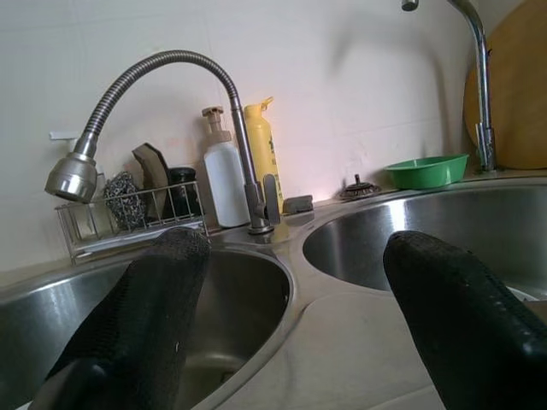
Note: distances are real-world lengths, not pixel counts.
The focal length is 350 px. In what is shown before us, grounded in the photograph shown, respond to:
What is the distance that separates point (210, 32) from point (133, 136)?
21.6 centimetres

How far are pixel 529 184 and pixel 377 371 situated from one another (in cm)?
47.2

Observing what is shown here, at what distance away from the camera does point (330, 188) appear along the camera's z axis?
0.662m

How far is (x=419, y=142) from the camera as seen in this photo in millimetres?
698

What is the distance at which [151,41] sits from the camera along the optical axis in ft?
1.851

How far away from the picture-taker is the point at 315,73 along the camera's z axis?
2.071 ft

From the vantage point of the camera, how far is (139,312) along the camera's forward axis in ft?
0.203

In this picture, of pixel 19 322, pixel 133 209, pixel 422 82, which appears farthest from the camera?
pixel 422 82

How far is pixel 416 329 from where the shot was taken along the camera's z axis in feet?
0.286

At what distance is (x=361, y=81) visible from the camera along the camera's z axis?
0.656 metres

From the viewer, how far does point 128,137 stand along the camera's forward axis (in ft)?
1.863

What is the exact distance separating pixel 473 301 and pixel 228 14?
0.634 meters

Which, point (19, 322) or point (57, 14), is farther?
point (57, 14)

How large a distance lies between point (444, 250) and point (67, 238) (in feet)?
1.792

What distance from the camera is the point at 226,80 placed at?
1.557 ft

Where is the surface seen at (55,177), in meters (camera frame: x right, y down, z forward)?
(-0.201, -0.024, 0.315)

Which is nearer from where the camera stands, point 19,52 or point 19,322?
point 19,322

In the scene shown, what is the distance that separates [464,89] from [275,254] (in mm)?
565

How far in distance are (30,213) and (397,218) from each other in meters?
0.588

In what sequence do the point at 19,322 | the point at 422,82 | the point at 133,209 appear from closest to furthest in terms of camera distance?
the point at 19,322 → the point at 133,209 → the point at 422,82

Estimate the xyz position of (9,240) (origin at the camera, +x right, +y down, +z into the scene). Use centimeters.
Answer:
(-41.9, 5.8, 54.4)

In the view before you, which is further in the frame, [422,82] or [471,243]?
[422,82]

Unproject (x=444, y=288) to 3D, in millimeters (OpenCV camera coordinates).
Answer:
(36, 18, 73)
